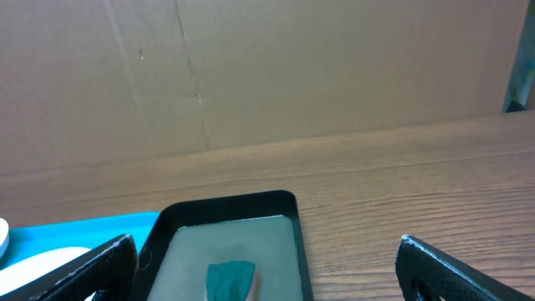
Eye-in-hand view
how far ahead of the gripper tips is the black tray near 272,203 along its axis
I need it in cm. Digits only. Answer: 24.2
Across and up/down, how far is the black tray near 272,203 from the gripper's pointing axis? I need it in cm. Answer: right: 0.8, then down: 15.5
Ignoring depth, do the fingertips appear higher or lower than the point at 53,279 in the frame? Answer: higher
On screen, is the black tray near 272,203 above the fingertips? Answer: yes
